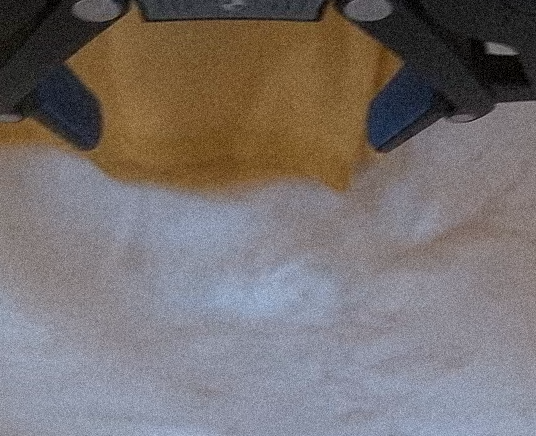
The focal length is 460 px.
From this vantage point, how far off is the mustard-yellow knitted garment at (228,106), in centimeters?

~19.0cm

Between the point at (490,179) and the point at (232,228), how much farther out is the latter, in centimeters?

~4.3cm

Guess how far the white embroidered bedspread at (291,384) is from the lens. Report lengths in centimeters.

~33.0cm

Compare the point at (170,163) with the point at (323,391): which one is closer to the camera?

the point at (170,163)

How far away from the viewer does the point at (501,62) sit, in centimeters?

~8.7cm

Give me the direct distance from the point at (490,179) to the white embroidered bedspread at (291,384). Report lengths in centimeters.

~21.4cm

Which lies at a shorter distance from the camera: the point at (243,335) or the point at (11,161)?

the point at (11,161)

